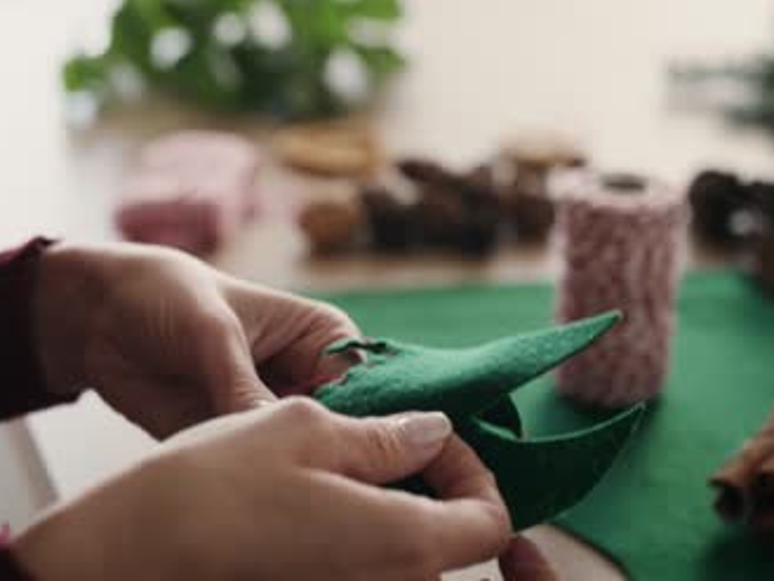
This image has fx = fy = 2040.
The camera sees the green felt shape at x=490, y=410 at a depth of 71.9 centimetres.
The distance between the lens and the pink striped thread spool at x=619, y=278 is 91.2 centimetres.
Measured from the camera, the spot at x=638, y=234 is 90.0 centimetres away.
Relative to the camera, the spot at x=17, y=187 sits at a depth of 117.5 centimetres.
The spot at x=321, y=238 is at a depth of 109.4 centimetres.
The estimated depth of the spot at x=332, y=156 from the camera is 119.9 centimetres.
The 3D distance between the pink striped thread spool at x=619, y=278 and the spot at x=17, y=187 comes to 40.2 centimetres.
